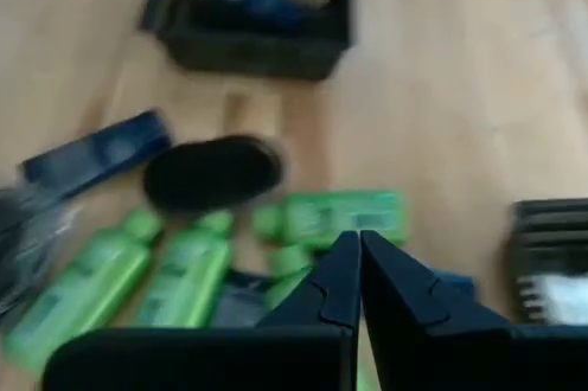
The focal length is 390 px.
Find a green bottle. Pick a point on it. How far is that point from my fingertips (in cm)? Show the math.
Where the fingertips would meet: at (364, 243), depth ~ 10.9 cm
Green bottle: at (74, 308), depth ~ 20.5 cm
Ahead = object depth - fingertip depth = 20.5 - 10.9 = 9.6 cm
Right of the fingertips ~ -14.7 cm
Down from the fingertips ~ 5.2 cm
Total distance = sqrt(ahead**2 + right**2 + down**2) = sqrt(9.6**2 + (-14.7)**2 + 5.2**2) = 18.3 cm
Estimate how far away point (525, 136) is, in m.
0.316
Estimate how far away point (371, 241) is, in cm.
9.6
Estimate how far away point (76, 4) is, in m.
0.344
